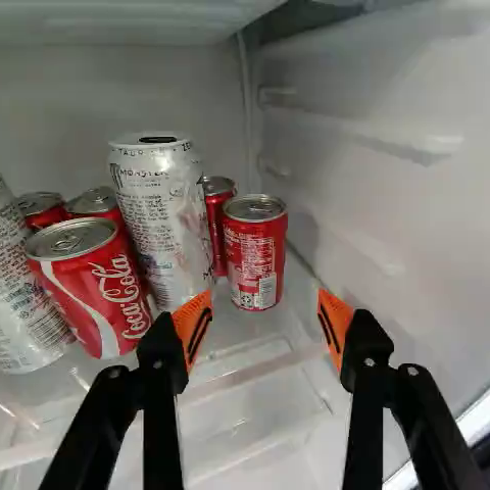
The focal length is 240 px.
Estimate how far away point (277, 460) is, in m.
0.433
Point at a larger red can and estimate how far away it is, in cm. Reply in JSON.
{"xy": [92, 290], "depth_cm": 16.0}
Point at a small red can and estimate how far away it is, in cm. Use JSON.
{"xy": [255, 253], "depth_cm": 20.7}
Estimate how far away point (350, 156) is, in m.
0.201
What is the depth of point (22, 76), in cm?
24.7
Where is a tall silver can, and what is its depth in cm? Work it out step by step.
Position in the image: (160, 219)
Edge pixels: (127, 228), (204, 208)
Apparent span = √((204 - 127)² + (228 - 208)²) = 80 px
Physical span ≈ 6.0 cm
Distance = focal length × physical span / apparent span = 240 × 6.0 / 80 = 18.0 cm
